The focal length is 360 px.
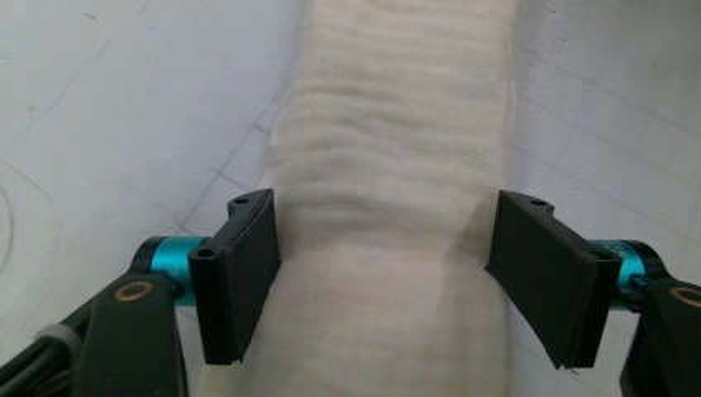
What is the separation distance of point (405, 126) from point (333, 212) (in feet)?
0.102

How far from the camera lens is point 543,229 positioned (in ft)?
0.241

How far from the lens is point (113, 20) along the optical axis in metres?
0.125

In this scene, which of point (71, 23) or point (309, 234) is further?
point (71, 23)

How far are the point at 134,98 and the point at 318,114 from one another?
68mm

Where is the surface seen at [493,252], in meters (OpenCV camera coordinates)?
(0.037, 0.014, 0.092)

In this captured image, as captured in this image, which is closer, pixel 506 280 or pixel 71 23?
pixel 506 280

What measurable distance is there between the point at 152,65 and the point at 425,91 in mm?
93

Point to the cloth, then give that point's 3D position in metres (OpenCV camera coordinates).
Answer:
(389, 149), at (0.010, -0.013, 0.097)

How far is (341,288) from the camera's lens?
0.088 meters

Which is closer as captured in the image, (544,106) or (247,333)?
(247,333)

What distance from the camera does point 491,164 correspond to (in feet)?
0.323

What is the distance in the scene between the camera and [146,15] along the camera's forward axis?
0.127 m

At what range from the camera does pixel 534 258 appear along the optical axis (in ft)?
0.246

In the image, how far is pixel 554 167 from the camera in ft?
0.407

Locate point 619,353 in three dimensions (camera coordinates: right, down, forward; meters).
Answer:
(0.082, 0.047, 0.109)

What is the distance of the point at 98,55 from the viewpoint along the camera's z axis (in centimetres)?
12.1

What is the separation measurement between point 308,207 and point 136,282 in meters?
0.041
